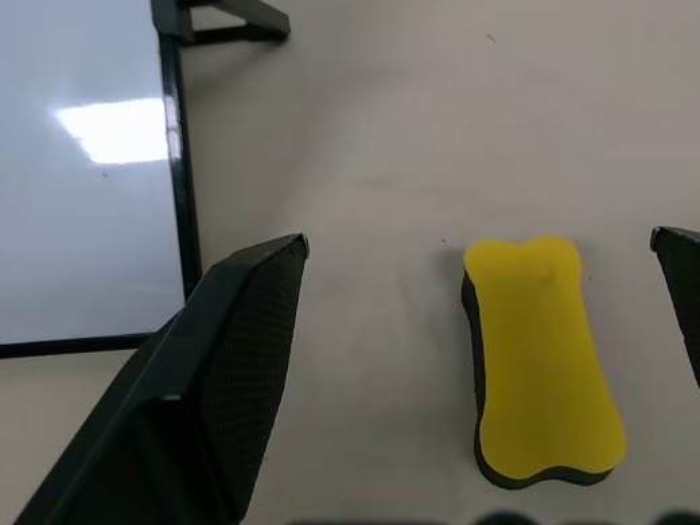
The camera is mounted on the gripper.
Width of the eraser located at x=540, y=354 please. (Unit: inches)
About 1.5 in across.
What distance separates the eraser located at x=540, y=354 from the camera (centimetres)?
16.5 cm or so.
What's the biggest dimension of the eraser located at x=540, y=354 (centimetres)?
I'd put the eraser located at x=540, y=354 at 7.4 cm.
